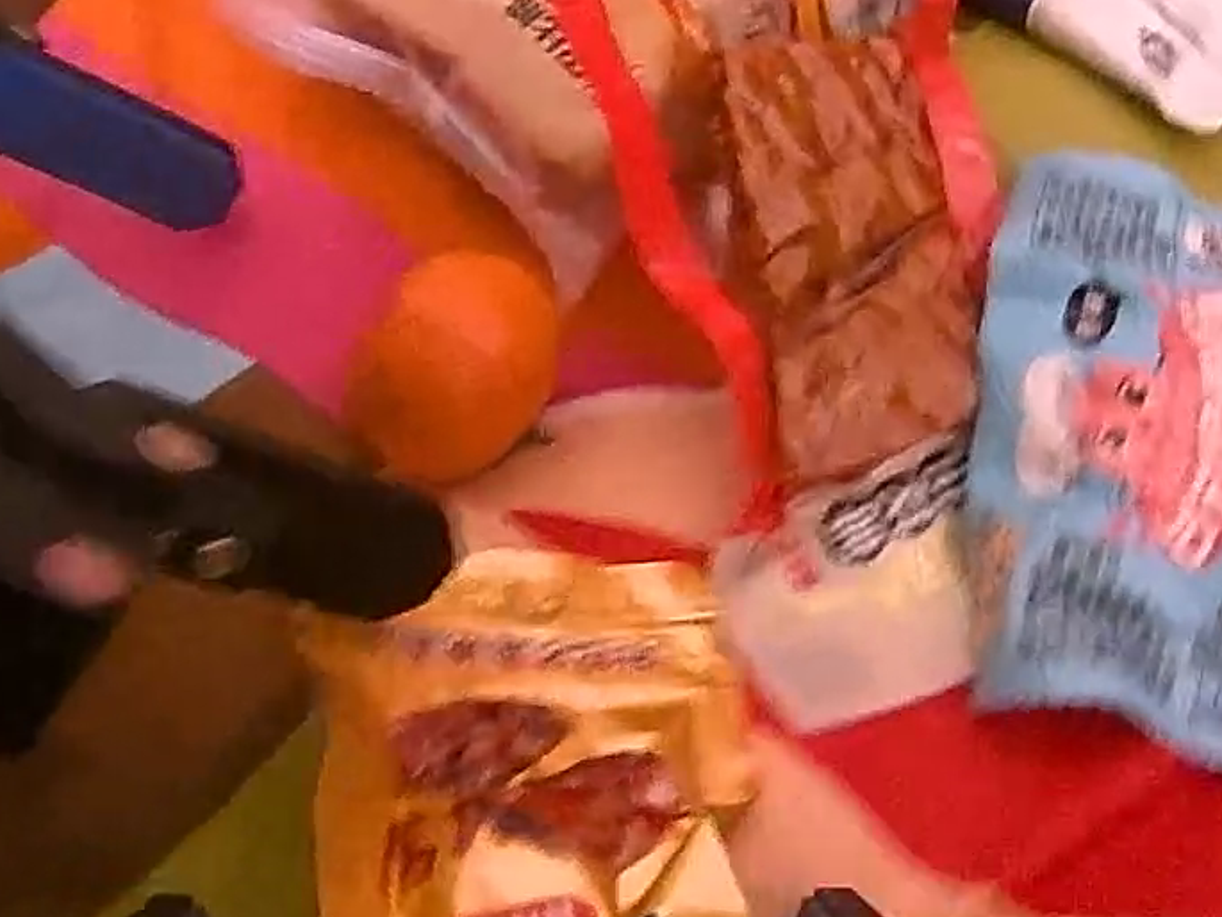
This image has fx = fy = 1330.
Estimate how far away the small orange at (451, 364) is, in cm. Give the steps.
Physical span ~ 2.9 cm
Endpoints: (379, 319), (536, 419)
Span in pixels = sqrt((536 - 379)**2 + (419 - 319)**2) = 186 px
Depth = focal length * physical span / span in pixels = 1330 * 2.9 / 186 = 20.7 cm
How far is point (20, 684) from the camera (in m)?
0.10
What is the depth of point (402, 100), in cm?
22.1
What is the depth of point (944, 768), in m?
0.17
